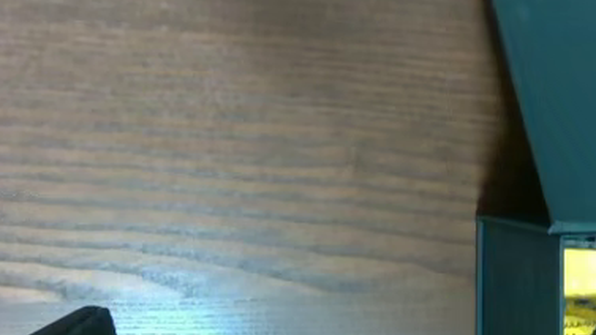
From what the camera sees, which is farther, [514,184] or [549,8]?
[514,184]

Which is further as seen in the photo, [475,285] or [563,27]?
[475,285]

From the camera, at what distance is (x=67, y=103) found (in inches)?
10.89

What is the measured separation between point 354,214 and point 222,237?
0.073 metres

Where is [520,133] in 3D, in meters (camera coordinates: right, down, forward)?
(0.132, -0.020, 0.291)

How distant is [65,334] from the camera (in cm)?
8.6

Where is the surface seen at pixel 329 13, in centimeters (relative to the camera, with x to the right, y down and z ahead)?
(1.8, -8.6, 28.5)

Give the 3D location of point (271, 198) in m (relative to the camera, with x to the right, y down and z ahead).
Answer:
(-0.014, 0.017, 0.283)

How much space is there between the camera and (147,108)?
0.916 feet

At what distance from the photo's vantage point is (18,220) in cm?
27.5

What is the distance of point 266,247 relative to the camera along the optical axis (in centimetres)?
28.3

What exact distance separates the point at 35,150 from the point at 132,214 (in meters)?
0.058

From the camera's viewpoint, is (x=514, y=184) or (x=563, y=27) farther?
(x=514, y=184)

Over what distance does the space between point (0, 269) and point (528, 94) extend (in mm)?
277

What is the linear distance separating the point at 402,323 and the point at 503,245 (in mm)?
73

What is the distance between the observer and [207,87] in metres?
0.281

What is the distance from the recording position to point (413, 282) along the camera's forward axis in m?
0.288

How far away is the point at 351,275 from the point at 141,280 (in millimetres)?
112

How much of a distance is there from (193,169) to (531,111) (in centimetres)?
17.4

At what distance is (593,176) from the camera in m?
0.217

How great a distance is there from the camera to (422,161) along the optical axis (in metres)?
0.288
